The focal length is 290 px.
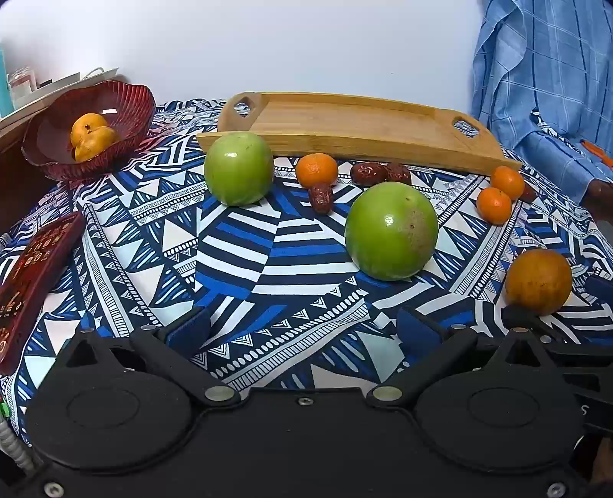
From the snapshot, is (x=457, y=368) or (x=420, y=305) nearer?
(x=457, y=368)

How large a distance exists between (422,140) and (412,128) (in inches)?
1.81

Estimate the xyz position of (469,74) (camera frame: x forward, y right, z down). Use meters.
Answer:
(0.594, 0.452, -0.462)

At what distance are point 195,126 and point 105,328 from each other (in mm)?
355

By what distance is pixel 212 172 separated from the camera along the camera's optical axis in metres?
0.195

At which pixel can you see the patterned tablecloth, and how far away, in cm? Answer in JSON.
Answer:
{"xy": [237, 245], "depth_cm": 19.1}

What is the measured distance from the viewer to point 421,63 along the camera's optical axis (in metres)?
0.582

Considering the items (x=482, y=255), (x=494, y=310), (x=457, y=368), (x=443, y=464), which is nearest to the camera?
(x=443, y=464)

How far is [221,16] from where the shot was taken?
1.587ft

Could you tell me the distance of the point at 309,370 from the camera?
5.05 inches

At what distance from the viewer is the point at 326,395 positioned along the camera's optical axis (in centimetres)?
6.0

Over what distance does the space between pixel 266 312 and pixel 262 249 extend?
0.158 feet

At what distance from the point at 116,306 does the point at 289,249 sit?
4.60 inches

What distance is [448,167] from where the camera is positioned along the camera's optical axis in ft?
0.930

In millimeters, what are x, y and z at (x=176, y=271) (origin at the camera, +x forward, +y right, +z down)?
(174, -85, 19)

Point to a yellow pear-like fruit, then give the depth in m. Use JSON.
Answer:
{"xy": [92, 136], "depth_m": 0.266}

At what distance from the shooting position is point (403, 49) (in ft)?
1.836

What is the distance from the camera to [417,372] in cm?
6.7

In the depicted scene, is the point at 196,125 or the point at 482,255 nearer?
the point at 482,255
